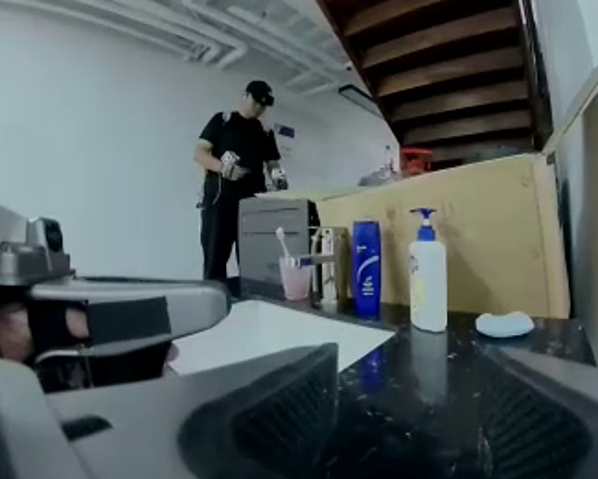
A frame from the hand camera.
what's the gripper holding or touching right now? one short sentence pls The gripper's jaws are open and don't appear to be holding anything.
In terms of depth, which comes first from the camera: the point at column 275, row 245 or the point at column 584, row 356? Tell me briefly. The point at column 584, row 356, it seems.
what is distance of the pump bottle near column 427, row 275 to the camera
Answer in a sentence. It's about 0.40 m away.
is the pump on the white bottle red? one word Blue
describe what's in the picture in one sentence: A gripper camera looks across a shiny black countertop with toiletries and a toothbrush in a cup, while a person in black wearing a cap stands in the background near a wooden staircase.
